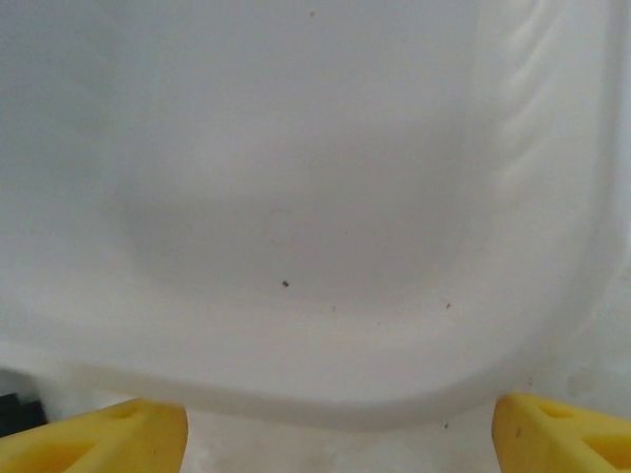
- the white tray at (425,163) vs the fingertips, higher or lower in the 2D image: Higher.
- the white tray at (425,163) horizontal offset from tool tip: Right by 29 mm.
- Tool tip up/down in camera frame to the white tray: Up.
